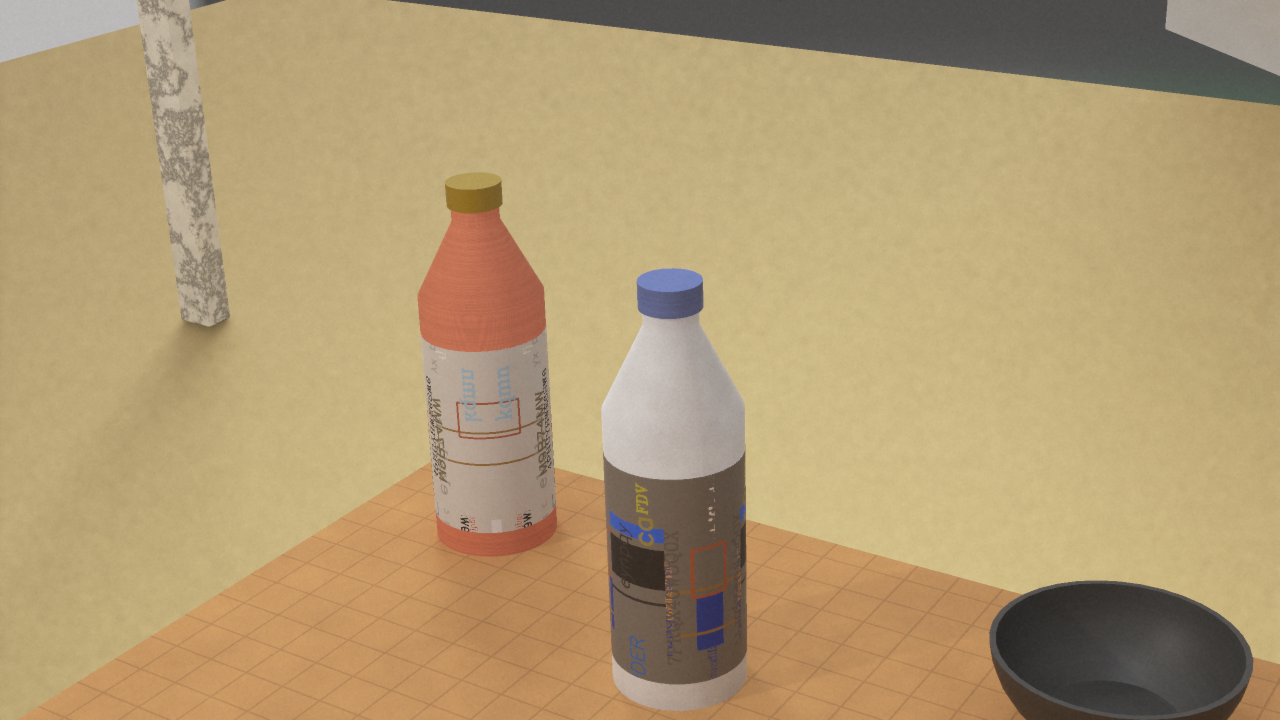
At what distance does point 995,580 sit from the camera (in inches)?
105.13

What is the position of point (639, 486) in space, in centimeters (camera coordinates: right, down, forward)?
(0.0, 5.8, 82.5)

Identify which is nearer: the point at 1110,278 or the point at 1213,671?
the point at 1213,671

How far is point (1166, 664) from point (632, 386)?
11.49 inches

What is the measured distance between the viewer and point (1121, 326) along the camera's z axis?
3540mm

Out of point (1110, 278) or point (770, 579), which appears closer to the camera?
point (770, 579)

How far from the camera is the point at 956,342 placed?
349.2 centimetres

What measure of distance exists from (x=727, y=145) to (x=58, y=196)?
67.01 inches

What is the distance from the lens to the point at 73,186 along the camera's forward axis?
4.588m

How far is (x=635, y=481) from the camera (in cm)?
82.6

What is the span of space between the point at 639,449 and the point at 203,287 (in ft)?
9.733

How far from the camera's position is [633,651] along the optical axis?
865mm

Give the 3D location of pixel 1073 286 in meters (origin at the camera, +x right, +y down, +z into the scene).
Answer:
(0.897, -0.152, 3.743)

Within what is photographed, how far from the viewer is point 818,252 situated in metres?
3.977

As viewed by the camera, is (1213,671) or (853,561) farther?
(853,561)

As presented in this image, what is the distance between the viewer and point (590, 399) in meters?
3.302

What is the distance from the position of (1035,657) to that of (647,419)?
0.745 feet
